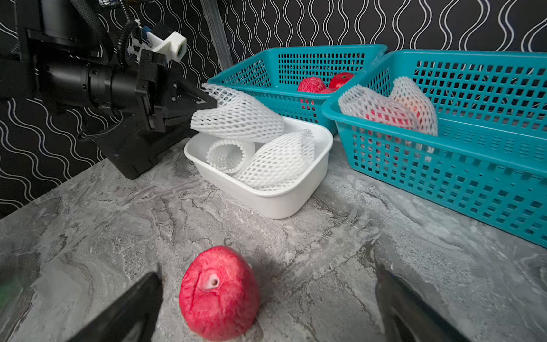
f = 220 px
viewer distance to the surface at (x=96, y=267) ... 12.1 inches
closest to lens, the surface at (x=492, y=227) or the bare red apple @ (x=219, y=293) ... the bare red apple @ (x=219, y=293)
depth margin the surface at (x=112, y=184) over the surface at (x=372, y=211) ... 6.3 inches
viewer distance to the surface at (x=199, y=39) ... 28.3 inches
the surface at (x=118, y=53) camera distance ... 10.0 inches
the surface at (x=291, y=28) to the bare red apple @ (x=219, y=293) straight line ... 24.8 inches
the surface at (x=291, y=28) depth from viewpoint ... 23.4 inches
